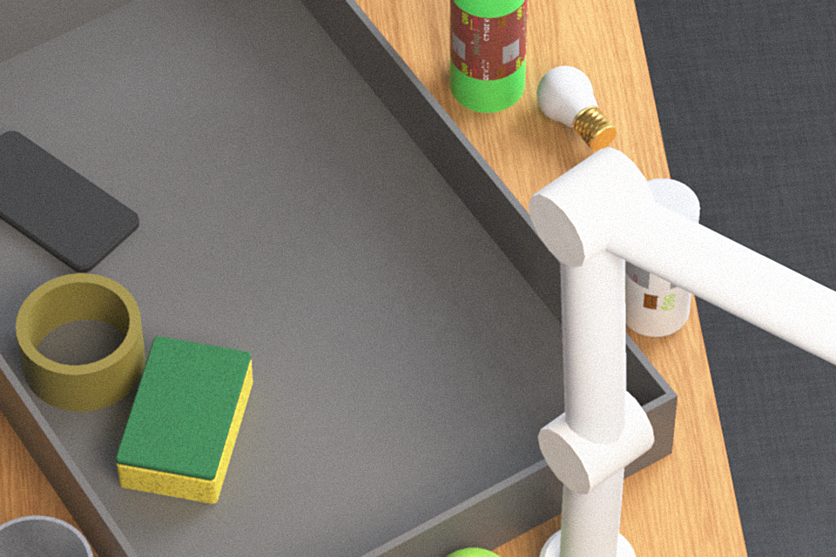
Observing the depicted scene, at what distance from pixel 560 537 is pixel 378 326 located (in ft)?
0.814

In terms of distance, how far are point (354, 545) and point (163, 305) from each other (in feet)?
0.856

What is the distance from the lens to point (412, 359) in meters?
2.573

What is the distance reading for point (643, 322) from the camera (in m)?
2.571

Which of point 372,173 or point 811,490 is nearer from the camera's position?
point 372,173

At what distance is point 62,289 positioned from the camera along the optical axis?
100.79 inches

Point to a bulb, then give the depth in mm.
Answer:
[575, 105], 2676 mm

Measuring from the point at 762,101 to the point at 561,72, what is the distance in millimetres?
1205

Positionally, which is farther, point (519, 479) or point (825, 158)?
point (825, 158)

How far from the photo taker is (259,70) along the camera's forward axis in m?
2.741

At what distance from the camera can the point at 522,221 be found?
2.567m

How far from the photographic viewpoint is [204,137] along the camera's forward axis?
2.701m

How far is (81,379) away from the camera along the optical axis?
251.4 cm

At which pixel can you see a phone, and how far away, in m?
(59,205), 2.651 m

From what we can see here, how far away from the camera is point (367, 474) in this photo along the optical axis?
2512 mm

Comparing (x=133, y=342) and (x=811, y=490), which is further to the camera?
(x=811, y=490)

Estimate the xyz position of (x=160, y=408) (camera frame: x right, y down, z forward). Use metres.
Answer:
(-0.188, 0.095, 2.502)

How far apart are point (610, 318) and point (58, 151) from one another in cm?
66.7

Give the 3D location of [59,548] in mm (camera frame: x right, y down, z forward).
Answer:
(-253, 191, 2420)
